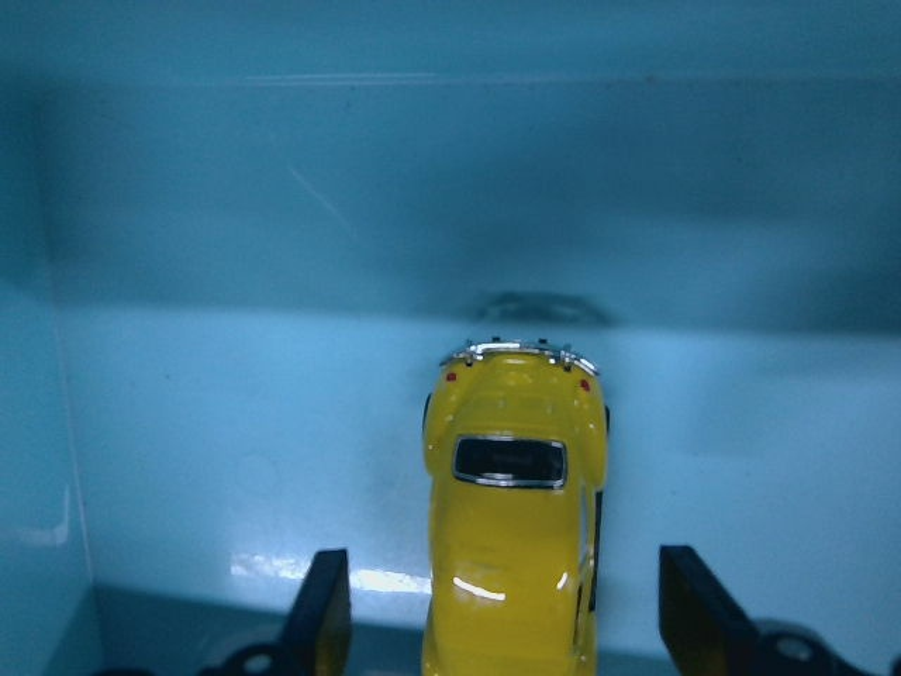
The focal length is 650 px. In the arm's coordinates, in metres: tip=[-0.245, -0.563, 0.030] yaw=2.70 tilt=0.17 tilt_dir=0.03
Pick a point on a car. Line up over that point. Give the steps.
Car: pixel (514, 416)
Going straight down, the gripper lands at: (501, 573)
Error right in the image ≈ 0.003 m
Error up in the image ≈ 0.040 m
Image right, in the arm's axes = (cos(yaw), sin(yaw)) = (cos(2.70), sin(2.70)) = (-0.904, 0.427)
Image up, in the arm's axes = (-sin(yaw), cos(yaw)) = (-0.427, -0.904)
Move = error right * image right + error up * image up = 0.003 * (-0.904, 0.427) + 0.040 * (-0.427, -0.904) = (-0.020, -0.035) m
New position = tip + move = (-0.245, -0.563) + (-0.020, -0.035) = (-0.265, -0.598) m
Distance to move = sqrt((-0.020)^2 + (-0.035)^2) = 0.040 m
Lined up before moving (within 0.02 m)? 0.040 >= 0.02, so no
